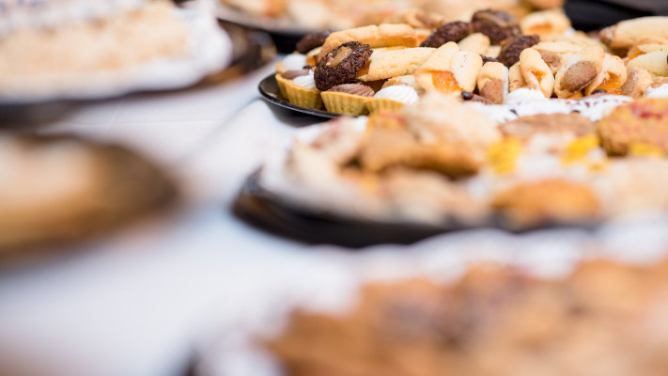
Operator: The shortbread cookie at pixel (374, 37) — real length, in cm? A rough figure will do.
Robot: Roughly 7 cm
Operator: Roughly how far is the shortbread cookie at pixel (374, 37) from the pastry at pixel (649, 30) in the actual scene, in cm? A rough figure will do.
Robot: Roughly 21 cm
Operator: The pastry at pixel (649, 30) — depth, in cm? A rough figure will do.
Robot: Roughly 82 cm
